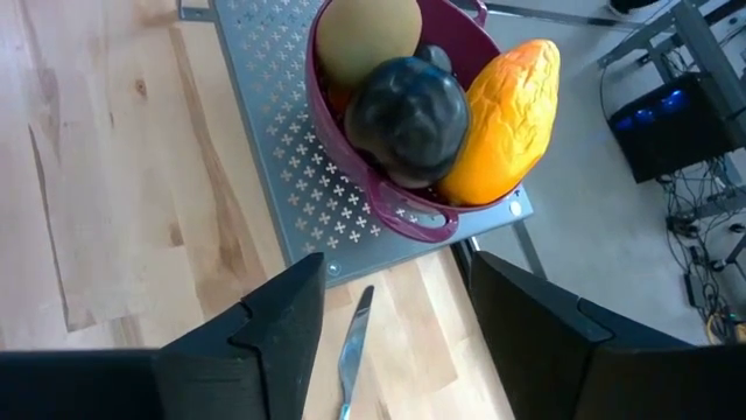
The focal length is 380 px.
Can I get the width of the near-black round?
5.0 centimeters.

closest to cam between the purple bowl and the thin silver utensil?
The purple bowl.

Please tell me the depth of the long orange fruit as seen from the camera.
18.9 centimeters.

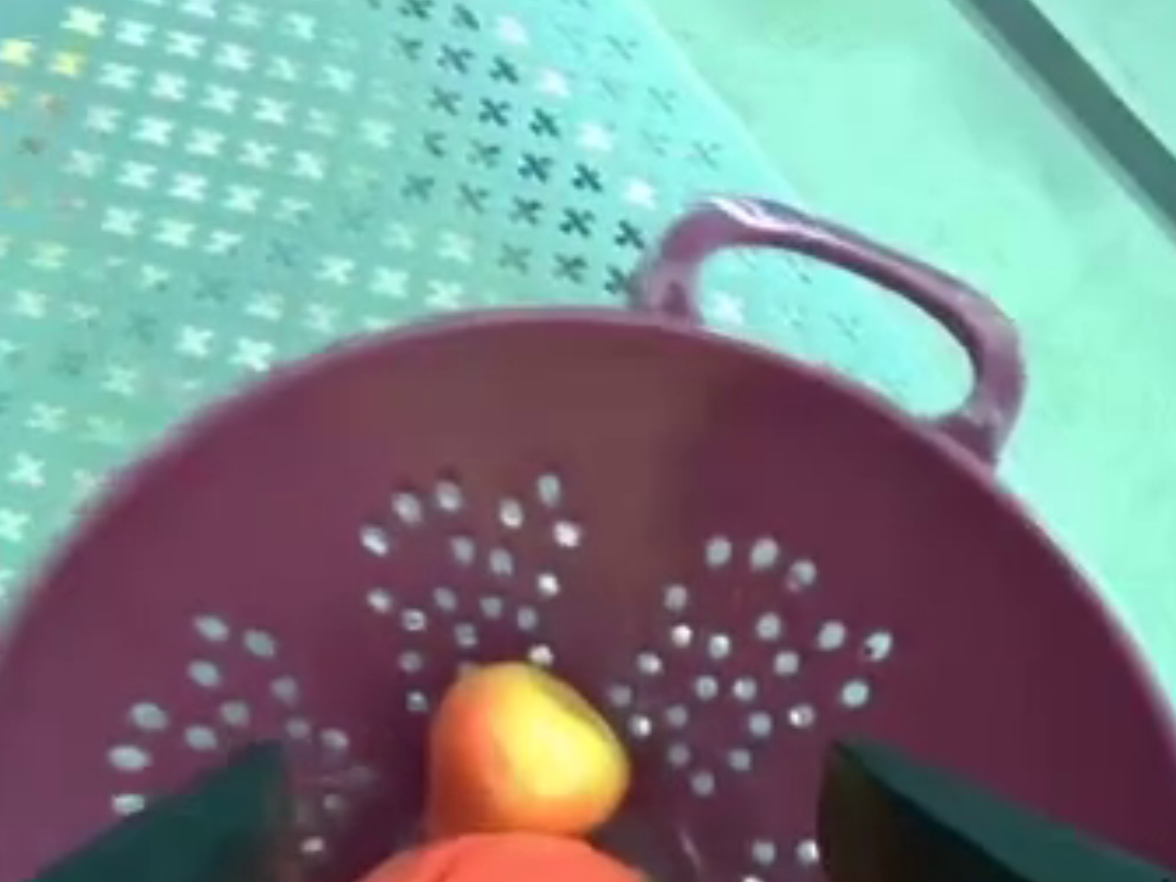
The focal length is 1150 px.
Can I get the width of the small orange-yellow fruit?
3.1 centimeters.

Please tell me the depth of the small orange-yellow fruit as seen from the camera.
16.9 centimeters.

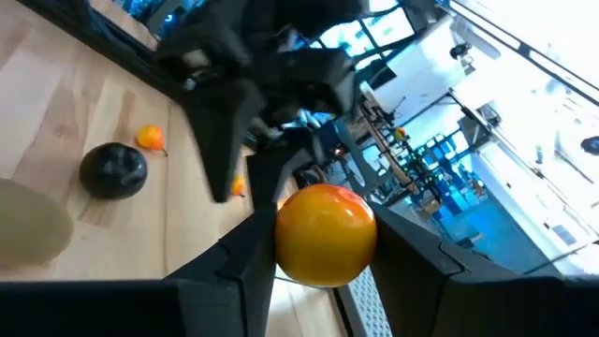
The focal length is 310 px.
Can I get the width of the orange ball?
3.0 centimeters.

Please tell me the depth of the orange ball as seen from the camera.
8.5 centimeters.

